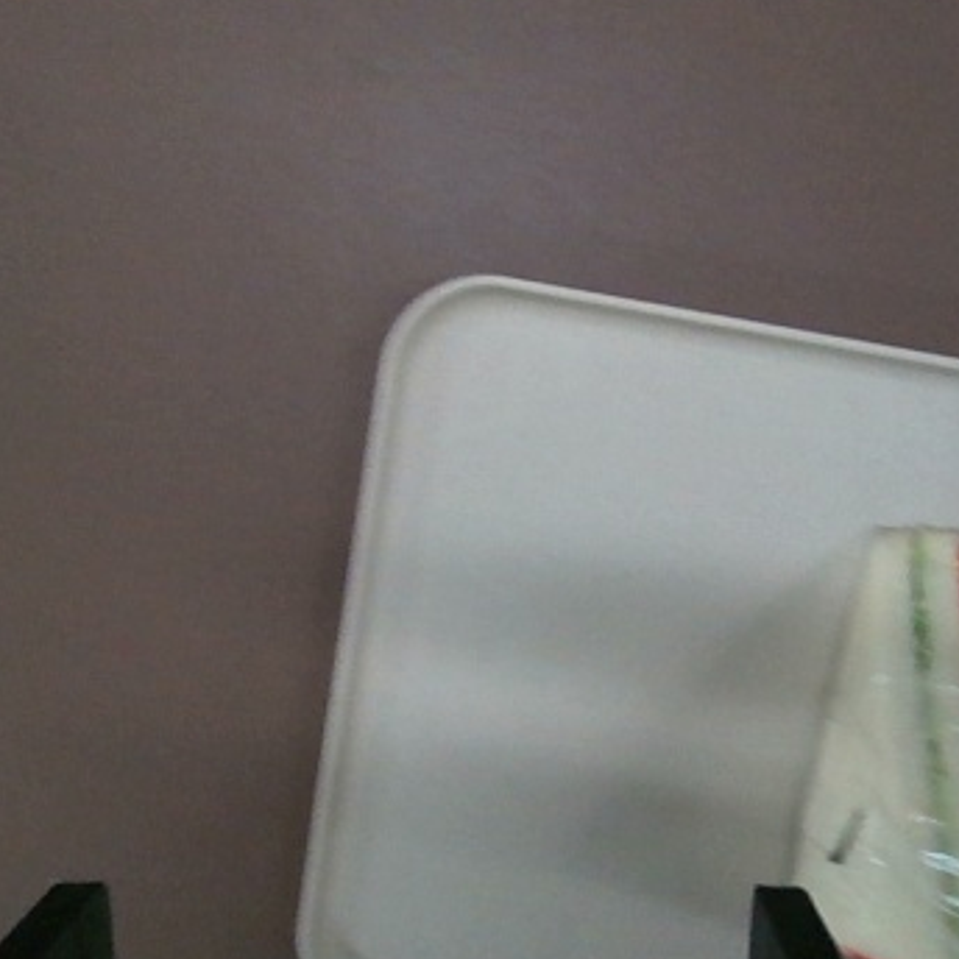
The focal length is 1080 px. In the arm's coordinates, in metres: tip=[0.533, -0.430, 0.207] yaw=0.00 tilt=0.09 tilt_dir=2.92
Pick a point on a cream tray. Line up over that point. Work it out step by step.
Cream tray: pixel (570, 595)
Where the gripper would land: (534, 617)
Offset right in the picture ≈ 0.013 m
Offset up in the picture ≈ 0.008 m
Picture right, in the arm's axes = (cos(yaw), sin(yaw)) = (cos(0.00), sin(0.00)) = (1.000, 0.000)
Picture up, in the arm's axes = (-sin(yaw), cos(yaw)) = (0.000, 1.000)
Move = offset right · picture right + offset up · picture up = 0.013 · (1.000, 0.000) + 0.008 · (0.000, 1.000) = (0.013, 0.008) m
New position = tip + move = (0.533, -0.430) + (0.013, 0.008) = (0.546, -0.422) m
Length of the move = √(0.013² + 0.008²) = 0.015 m
Already lined up (within 0.02 m)? 0.015 < 0.02, so yes
